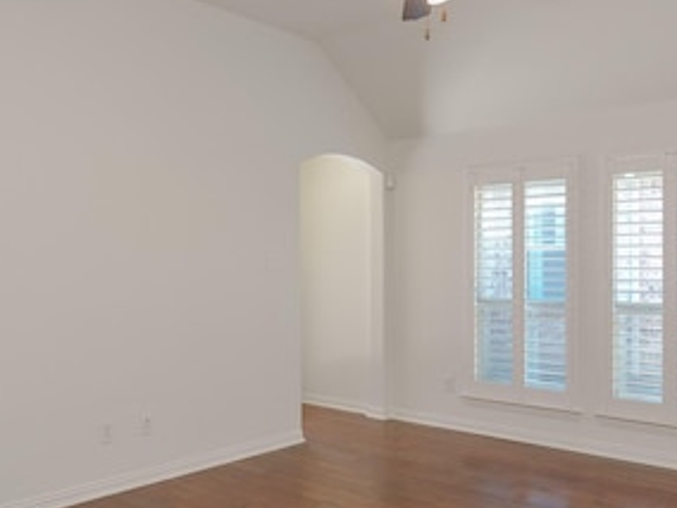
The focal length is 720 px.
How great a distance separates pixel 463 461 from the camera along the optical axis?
5.05 m

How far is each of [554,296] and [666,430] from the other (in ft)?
3.85

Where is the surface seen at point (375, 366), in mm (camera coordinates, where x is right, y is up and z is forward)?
(318, -1007, 6434)

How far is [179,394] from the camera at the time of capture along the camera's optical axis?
4.65 metres

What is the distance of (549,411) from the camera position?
18.0 ft

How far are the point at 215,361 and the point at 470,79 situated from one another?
2.78 meters

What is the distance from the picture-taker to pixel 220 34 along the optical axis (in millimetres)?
4938

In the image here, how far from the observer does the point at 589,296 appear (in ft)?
17.4

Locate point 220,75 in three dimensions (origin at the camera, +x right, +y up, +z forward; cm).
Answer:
(-83, 124, 495)

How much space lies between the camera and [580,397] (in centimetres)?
533

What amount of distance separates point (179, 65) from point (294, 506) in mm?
2860

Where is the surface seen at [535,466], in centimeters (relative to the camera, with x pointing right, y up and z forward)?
(133, -145, 495)

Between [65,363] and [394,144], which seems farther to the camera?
[394,144]

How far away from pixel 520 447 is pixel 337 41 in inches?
133

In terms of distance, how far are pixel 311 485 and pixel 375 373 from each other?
2068 mm

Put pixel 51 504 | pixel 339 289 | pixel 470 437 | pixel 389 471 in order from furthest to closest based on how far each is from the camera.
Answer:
1. pixel 339 289
2. pixel 470 437
3. pixel 389 471
4. pixel 51 504

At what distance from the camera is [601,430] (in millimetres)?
5248

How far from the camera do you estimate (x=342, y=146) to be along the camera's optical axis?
19.4 ft

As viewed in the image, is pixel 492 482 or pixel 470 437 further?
pixel 470 437

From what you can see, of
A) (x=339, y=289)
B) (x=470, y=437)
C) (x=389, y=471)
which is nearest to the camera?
(x=389, y=471)

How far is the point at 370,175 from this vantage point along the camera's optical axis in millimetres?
6459

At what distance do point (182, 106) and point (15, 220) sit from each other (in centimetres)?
139

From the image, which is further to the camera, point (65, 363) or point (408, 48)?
point (408, 48)
